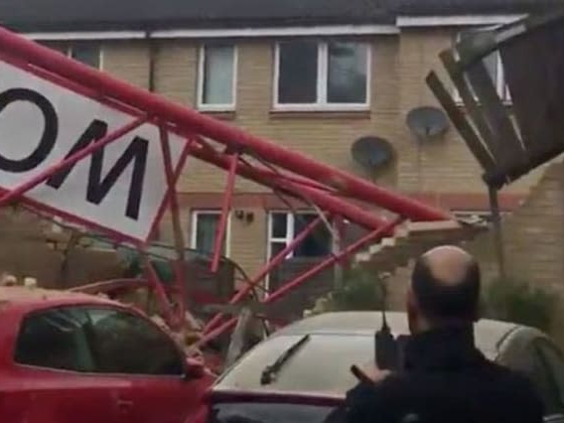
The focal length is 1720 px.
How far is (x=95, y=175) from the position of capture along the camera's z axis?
14.9 m

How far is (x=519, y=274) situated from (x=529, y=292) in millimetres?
362

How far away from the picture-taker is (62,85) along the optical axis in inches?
580

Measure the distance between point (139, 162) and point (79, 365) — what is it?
518cm

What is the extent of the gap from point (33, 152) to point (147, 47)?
582 inches

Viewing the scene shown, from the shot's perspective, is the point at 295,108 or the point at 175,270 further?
the point at 295,108

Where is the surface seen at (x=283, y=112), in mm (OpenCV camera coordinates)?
(25, -1648, 28641)

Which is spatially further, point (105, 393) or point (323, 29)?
point (323, 29)

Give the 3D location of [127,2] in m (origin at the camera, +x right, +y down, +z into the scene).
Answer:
(-2.75, -3.72, 30.56)

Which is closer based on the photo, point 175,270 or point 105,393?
point 105,393

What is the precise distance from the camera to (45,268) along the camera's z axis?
1865 centimetres

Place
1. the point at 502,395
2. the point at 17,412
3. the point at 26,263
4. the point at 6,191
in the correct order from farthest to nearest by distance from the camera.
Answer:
the point at 26,263 > the point at 6,191 > the point at 17,412 > the point at 502,395

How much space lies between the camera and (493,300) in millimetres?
13851

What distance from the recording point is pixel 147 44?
2928 cm

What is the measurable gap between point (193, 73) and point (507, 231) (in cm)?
1534

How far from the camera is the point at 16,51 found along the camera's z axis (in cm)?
1450

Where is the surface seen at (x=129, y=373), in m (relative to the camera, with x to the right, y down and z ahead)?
(-0.93, 0.99, 10.50)

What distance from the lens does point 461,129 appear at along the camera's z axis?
46.1ft

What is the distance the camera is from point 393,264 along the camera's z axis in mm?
15089

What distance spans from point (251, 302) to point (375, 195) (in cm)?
174

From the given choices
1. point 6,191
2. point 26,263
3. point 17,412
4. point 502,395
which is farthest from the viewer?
point 26,263

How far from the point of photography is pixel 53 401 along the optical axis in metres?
9.50

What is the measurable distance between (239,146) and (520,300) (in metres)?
2.94
